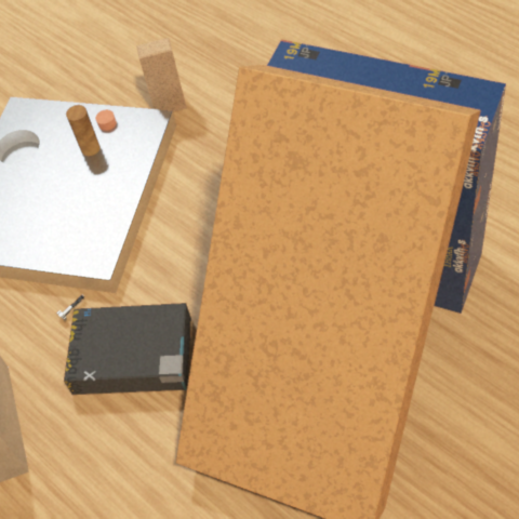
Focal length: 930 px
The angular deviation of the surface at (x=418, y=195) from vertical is 41°.
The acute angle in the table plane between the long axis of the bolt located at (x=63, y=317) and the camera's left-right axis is 49°.
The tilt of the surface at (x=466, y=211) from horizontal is 90°.
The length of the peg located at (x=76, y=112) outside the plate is 34 mm.
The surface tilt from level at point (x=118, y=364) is 0°.
